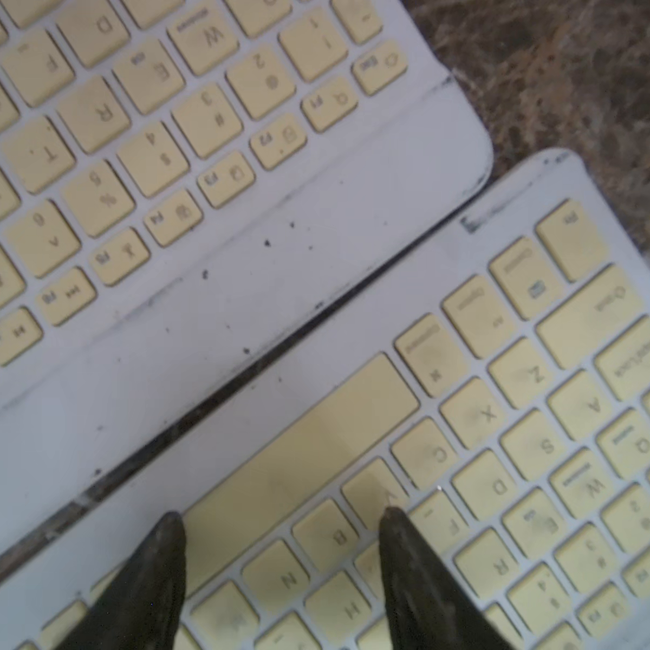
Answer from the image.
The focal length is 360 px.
Compared with the fingertips, the keyboard at (507, 396) sits off to the side by 6.2 centimeters right.
Relative to where the jaws point in the wrist view, the keyboard at (507, 396) is 2.5 centimeters up.
The approach-axis offset between the TCP and the keyboard at (507, 396) is 2.1 centimeters.
